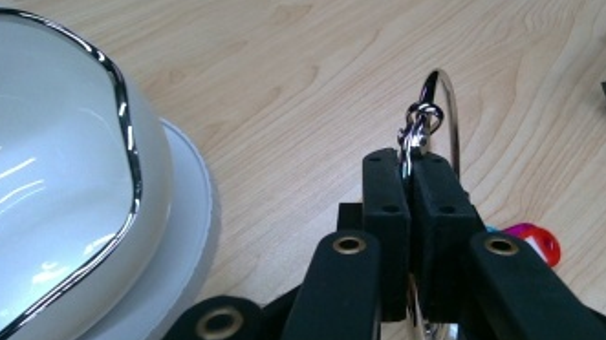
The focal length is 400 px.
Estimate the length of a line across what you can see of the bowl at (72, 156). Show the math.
Real size: about 11.0 cm
Edge pixels: (73, 33), (73, 339)
Size in pixels = 339 - 33 = 306 px
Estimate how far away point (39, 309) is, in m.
0.116
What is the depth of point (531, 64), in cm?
29.8
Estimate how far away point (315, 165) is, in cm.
23.7
